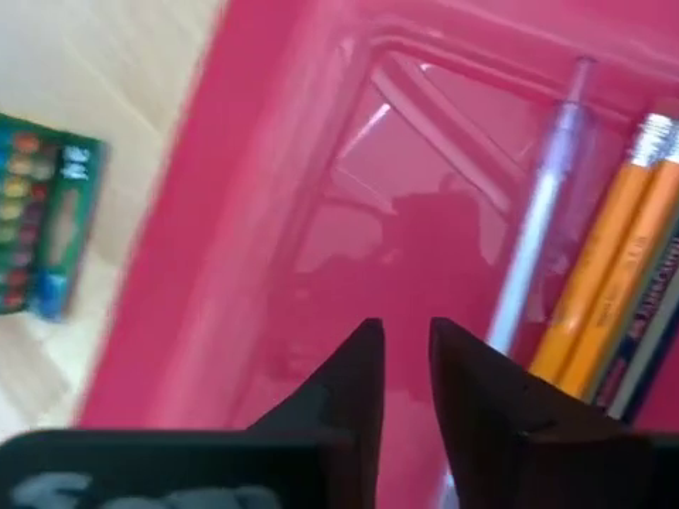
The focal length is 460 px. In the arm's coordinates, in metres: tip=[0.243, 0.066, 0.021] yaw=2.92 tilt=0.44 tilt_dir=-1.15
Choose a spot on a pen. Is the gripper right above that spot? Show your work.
Pen: pixel (543, 212)
Where the gripper would land: (422, 316)
Gap right in the image ≈ 0.033 m
Gap up in the image ≈ 0.030 m
Image right, in the arm's axes = (cos(yaw), sin(yaw)) = (cos(2.92), sin(2.92)) = (-0.976, 0.220)
Image up, in the arm's axes = (-sin(yaw), cos(yaw)) = (-0.220, -0.976)
Move = gap right × image right + gap up × image up = 0.033 × (-0.976, 0.220) + 0.030 × (-0.220, -0.976) = (-0.039, -0.022) m
Target = tip + move = (0.243, 0.066) + (-0.039, -0.022) = (0.204, 0.044) m
Distance to move = √((-0.039)² + (-0.022)²) = 0.045 m
Lined up (within 0.02 m)? 0.045 ≥ 0.02, so no
